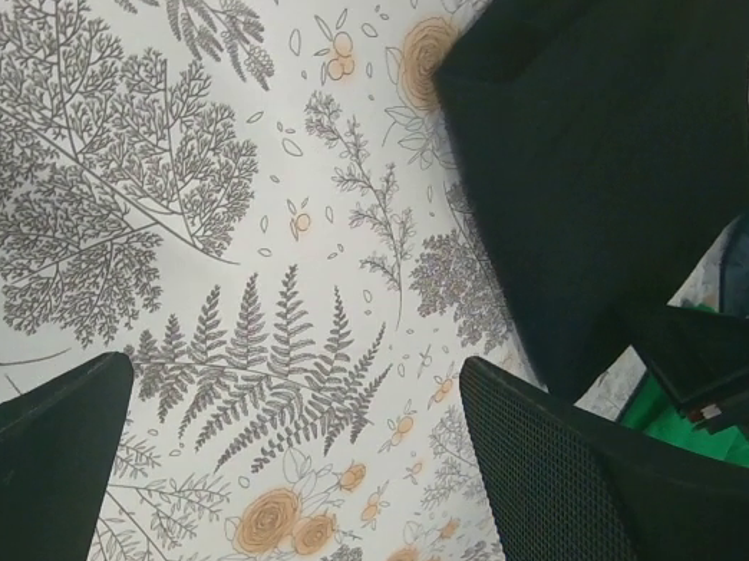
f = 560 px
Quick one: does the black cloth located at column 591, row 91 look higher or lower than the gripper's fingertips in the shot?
Higher
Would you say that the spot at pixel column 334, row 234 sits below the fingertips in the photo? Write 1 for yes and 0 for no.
0
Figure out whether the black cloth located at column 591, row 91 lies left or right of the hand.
Right
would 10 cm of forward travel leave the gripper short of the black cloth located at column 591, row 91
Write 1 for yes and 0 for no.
1
